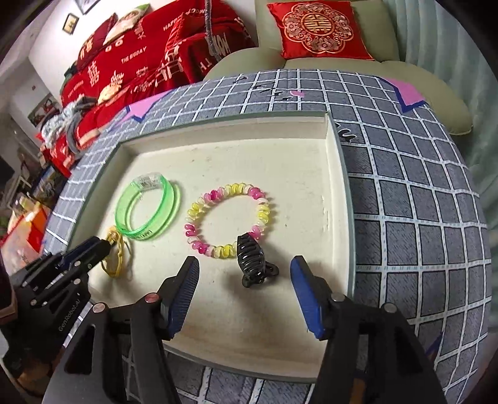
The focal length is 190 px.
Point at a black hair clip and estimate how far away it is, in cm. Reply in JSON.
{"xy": [256, 269], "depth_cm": 11.8}
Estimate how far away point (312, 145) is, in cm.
18.1
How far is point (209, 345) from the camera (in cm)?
11.6
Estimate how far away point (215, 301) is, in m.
0.132
